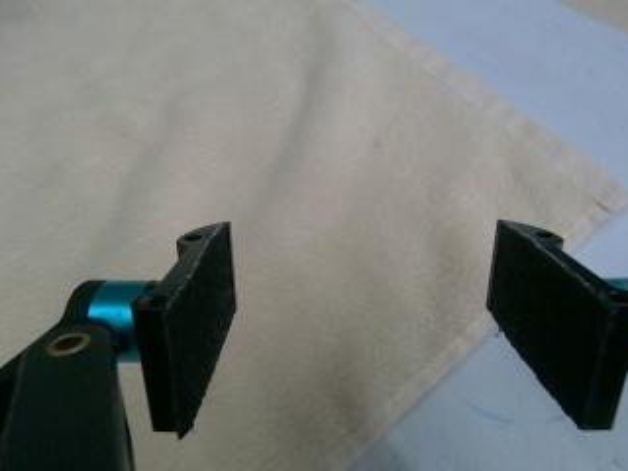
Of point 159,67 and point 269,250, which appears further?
point 159,67

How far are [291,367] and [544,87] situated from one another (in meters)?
0.174

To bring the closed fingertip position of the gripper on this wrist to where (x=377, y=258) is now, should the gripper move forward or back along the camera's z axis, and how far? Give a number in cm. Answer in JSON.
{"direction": "forward", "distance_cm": 4.5}

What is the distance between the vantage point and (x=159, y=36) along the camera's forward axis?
0.236 metres

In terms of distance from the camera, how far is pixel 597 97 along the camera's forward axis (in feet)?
0.644

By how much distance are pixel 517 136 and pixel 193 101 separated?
15.0 centimetres

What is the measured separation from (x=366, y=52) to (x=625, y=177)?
13.1cm

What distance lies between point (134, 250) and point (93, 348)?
10.7 cm

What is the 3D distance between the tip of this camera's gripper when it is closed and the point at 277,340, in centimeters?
4.8

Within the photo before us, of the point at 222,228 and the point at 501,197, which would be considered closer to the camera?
the point at 222,228

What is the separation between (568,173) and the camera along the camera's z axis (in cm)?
17.3

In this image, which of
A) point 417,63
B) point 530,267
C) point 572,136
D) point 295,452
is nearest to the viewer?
point 530,267

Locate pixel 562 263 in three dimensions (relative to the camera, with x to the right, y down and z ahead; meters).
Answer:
(0.047, 0.005, 0.080)

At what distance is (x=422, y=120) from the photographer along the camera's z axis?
0.191m

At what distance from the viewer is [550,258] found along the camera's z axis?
0.083 metres

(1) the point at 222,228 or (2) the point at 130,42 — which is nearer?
(1) the point at 222,228

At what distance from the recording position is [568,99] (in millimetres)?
196

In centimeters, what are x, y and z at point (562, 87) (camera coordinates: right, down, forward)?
(11.8, -7.0, 20.0)

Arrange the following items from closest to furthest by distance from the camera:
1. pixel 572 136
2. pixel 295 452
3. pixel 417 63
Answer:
pixel 295 452, pixel 572 136, pixel 417 63

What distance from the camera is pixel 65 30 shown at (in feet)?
0.808

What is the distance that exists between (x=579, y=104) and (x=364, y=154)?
0.104m

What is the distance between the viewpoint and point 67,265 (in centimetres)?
16.3

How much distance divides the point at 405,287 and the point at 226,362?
6.6 cm

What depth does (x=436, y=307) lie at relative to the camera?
14.6 centimetres

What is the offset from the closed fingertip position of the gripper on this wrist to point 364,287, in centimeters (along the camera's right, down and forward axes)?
(0.8, 1.2, 3.9)

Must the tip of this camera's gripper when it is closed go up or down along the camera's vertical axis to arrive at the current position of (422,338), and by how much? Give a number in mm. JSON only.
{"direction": "down", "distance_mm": 28}

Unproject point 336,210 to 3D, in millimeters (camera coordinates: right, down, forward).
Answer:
(9, -10, 169)
